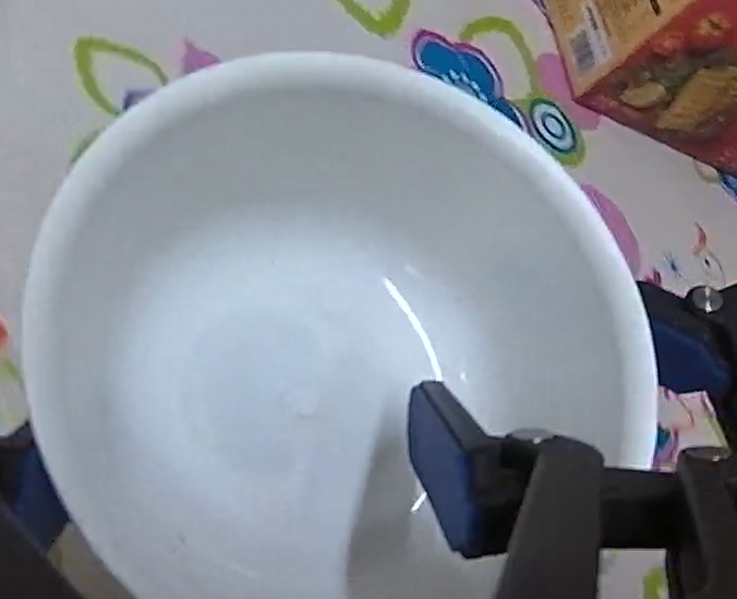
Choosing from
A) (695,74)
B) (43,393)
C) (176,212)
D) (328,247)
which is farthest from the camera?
(695,74)

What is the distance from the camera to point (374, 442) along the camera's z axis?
0.566ft

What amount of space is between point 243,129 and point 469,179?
0.044 metres

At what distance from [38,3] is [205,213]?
186mm

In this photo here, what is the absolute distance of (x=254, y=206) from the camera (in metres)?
0.154

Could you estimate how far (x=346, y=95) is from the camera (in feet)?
0.473

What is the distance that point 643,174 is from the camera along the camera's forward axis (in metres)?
0.479

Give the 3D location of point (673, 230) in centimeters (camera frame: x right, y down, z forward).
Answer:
(18.6, -3.8, 47.0)

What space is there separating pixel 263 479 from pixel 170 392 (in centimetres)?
2.8

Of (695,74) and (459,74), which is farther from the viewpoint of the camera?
(695,74)

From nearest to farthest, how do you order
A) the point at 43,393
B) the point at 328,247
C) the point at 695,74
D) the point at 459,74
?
the point at 43,393 < the point at 328,247 < the point at 459,74 < the point at 695,74

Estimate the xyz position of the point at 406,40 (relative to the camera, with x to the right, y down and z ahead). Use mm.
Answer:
(20, -129, 394)

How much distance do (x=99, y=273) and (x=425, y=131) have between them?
65 millimetres

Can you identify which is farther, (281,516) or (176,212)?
(281,516)

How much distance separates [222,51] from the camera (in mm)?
322

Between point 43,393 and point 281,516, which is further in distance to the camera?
point 281,516

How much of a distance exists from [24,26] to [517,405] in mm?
225

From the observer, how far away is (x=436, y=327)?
173mm

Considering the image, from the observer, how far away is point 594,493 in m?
0.092

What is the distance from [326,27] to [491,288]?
240 mm

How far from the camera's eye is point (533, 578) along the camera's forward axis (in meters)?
0.075

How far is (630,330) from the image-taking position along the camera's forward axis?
14.1cm

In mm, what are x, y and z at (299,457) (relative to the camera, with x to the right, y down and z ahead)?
(-14, 34, 170)
